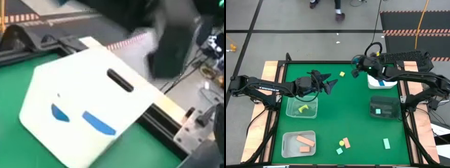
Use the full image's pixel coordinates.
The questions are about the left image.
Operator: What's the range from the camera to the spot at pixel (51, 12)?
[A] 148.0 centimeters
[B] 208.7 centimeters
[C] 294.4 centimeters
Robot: [C]
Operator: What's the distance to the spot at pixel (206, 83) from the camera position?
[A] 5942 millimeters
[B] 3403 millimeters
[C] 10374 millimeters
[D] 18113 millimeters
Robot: [B]
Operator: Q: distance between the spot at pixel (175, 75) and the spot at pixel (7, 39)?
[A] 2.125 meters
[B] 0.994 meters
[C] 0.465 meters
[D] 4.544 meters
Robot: [C]
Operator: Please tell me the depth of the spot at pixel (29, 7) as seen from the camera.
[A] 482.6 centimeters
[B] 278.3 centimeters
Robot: [B]
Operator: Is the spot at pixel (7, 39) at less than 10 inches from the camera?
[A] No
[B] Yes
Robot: [A]
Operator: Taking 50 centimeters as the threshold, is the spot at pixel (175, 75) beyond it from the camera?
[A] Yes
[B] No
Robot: [B]
